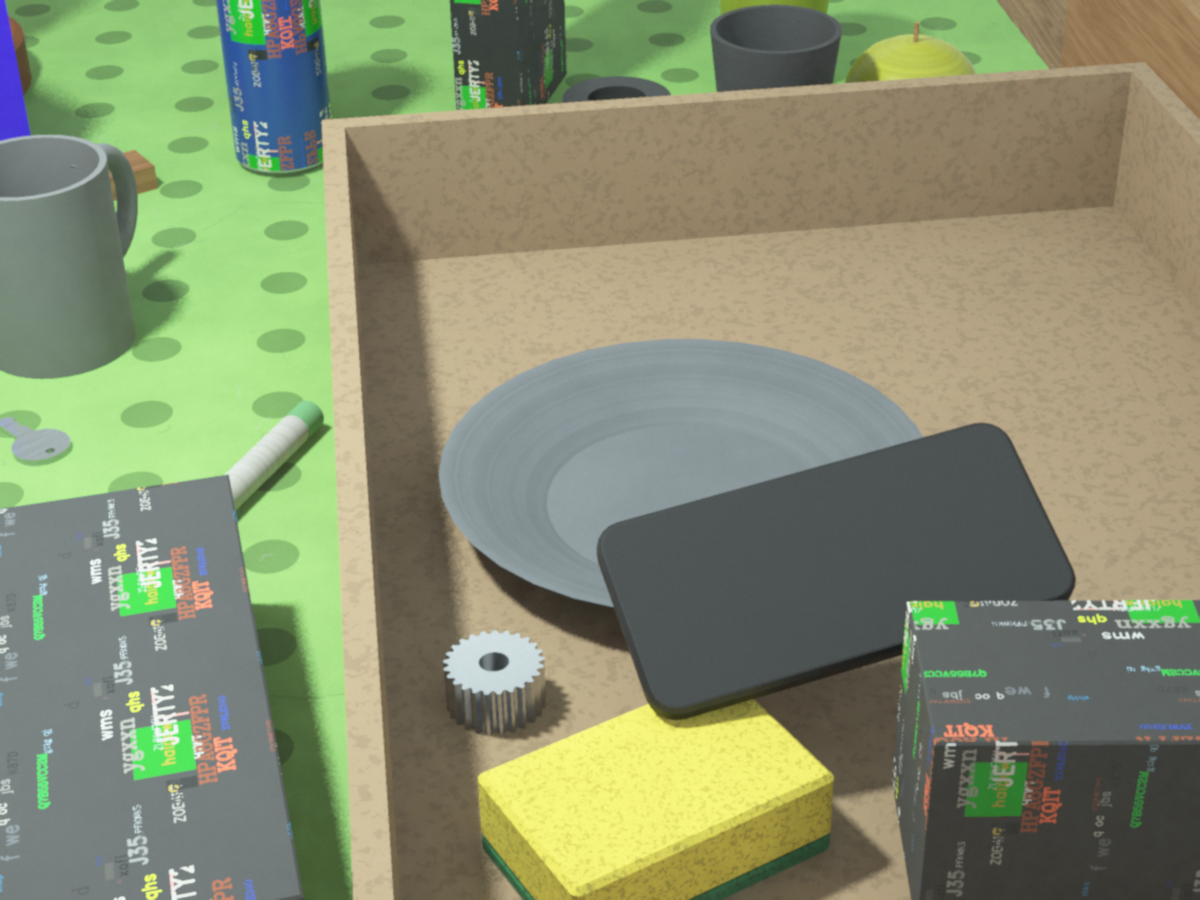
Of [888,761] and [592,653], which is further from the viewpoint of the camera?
[592,653]

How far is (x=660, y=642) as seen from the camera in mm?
639

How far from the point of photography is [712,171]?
0.964 m

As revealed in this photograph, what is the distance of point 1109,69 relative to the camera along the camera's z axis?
3.173ft

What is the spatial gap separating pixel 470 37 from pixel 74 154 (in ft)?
0.839

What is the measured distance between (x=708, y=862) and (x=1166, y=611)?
15.8 cm

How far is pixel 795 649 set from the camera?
0.638 m

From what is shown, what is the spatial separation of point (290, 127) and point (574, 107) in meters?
0.179

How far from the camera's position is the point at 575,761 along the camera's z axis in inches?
24.37

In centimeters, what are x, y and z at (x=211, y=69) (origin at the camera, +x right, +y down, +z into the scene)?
(-23.1, -22.6, 118.3)

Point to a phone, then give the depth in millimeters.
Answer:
(824, 567), 653 millimeters

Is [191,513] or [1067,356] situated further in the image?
[1067,356]

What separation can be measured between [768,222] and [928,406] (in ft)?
0.569

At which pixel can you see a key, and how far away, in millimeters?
(36, 443), 836 millimeters

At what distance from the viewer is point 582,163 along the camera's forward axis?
3.124 feet

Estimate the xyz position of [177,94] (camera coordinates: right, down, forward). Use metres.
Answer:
(-0.244, -0.206, 1.153)

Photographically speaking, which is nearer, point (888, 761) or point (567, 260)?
point (888, 761)

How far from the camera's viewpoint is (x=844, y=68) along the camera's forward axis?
1.167 metres

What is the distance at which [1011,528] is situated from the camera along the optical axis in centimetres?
66.0
